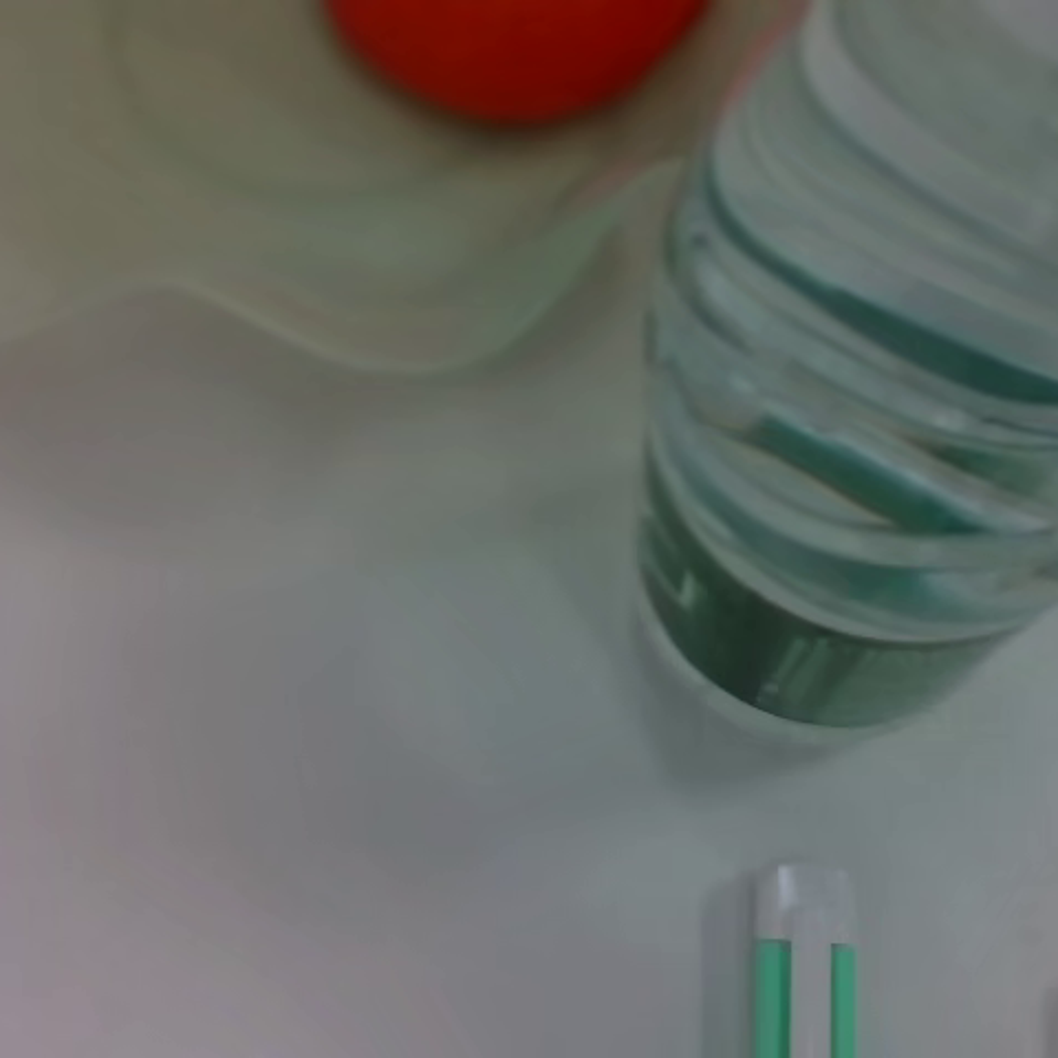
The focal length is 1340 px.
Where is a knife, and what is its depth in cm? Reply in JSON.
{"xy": [803, 970], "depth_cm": 21.5}
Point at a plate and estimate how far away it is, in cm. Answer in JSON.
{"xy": [265, 241], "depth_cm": 25.6}
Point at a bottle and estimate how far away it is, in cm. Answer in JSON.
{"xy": [948, 417], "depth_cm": 11.6}
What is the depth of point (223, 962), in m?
0.219
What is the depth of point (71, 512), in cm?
24.2
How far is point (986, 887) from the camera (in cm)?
22.3
